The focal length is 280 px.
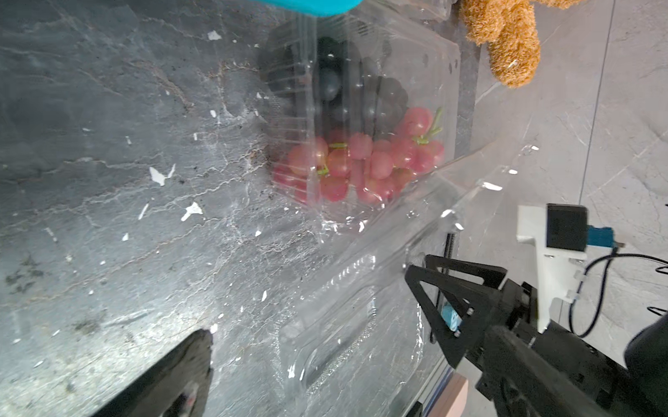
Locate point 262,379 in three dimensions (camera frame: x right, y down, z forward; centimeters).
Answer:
(-5.2, 11.8, 21.9)

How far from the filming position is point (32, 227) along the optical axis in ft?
0.380

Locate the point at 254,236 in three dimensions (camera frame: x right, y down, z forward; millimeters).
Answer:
(-52, 17, 191)

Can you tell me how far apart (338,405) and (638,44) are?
2.066 feet

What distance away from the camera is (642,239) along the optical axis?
16.71 inches

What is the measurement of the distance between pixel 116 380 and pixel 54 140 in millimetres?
108

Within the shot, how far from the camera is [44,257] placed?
0.120 meters

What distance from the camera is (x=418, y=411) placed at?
0.482 metres

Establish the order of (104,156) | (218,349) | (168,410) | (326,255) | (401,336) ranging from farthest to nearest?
(401,336) → (326,255) → (218,349) → (104,156) → (168,410)

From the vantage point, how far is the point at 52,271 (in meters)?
0.122

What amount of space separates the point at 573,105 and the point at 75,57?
24.61 inches

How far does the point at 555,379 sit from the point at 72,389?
18.6 centimetres

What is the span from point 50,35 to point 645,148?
66.1cm

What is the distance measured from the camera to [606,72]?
41.5cm

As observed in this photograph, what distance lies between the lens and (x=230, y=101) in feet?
0.531

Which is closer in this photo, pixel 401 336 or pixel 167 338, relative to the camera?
pixel 167 338

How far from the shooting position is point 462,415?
2.224ft

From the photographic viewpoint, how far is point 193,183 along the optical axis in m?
0.156

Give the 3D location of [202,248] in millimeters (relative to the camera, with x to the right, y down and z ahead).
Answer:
(-74, 21, 166)

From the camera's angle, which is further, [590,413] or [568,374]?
[568,374]

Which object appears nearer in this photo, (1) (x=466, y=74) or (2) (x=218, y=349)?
(2) (x=218, y=349)

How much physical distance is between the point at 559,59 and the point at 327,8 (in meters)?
0.579

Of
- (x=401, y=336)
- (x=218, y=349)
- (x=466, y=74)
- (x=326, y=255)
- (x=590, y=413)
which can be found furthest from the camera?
(x=466, y=74)
